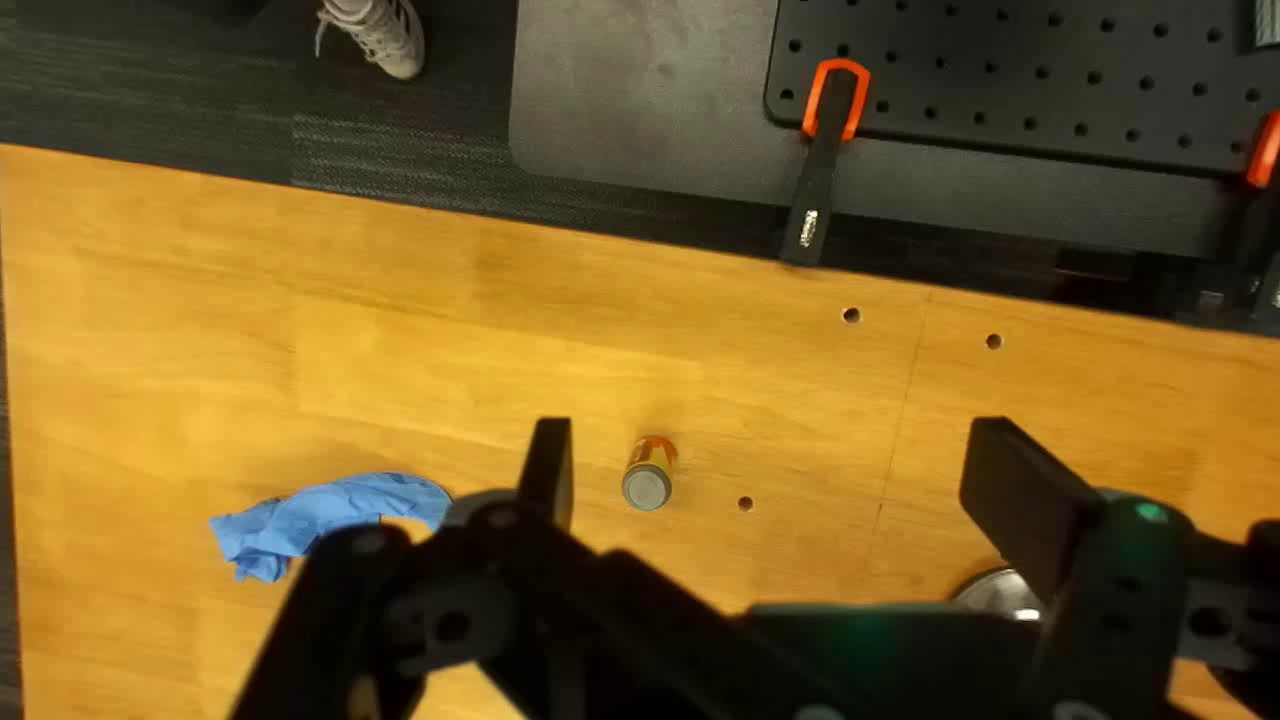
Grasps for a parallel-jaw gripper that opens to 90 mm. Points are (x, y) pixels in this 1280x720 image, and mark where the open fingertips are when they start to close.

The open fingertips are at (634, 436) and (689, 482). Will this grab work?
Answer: Yes

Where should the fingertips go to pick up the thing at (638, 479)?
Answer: [[615, 452], [691, 486]]

